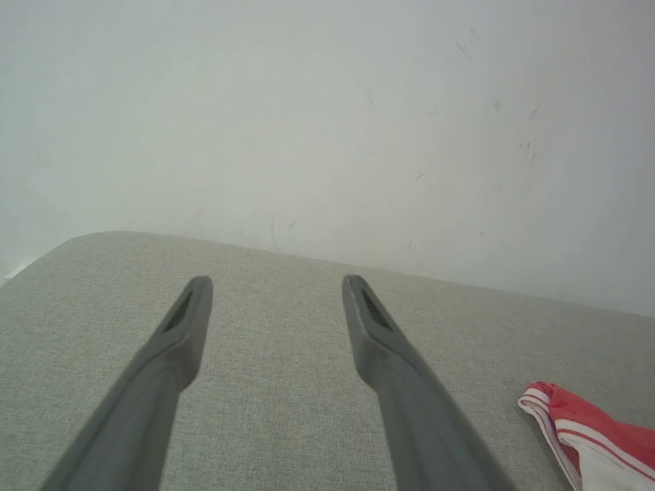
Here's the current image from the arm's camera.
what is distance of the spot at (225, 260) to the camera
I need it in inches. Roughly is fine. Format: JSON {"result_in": 17}
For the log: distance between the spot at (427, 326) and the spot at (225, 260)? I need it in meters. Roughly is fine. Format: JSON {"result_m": 0.26}
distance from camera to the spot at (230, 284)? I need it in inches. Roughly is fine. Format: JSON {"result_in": 15}
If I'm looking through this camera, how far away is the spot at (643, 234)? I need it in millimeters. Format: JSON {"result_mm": 696}
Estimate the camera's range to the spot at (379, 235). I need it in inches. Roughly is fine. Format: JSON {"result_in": 26}
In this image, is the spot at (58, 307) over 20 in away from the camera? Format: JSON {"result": false}
